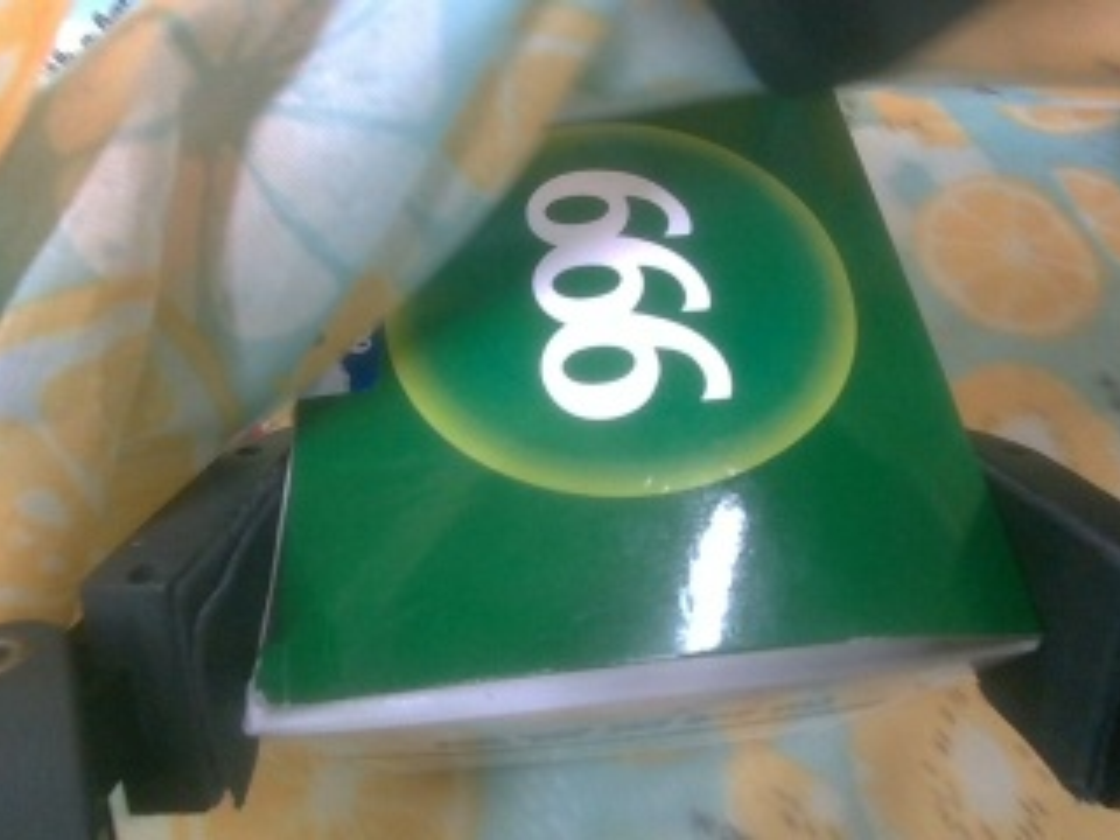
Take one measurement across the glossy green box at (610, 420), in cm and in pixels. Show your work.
Real size ≈ 6.5 cm
Opposite edges: (291, 478), (936, 363)
Size in pixels = √((936 − 291)² + (478 − 363)²) = 655 px
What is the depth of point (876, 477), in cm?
7.1
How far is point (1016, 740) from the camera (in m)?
0.143
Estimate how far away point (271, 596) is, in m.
0.068
